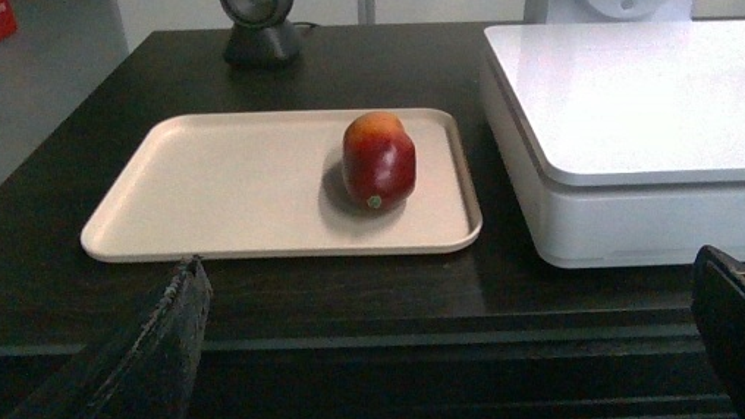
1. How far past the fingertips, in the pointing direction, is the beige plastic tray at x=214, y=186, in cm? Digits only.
34.9
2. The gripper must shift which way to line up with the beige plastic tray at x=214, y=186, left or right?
left
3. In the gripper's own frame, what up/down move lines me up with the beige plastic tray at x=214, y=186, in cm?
down by 21.5
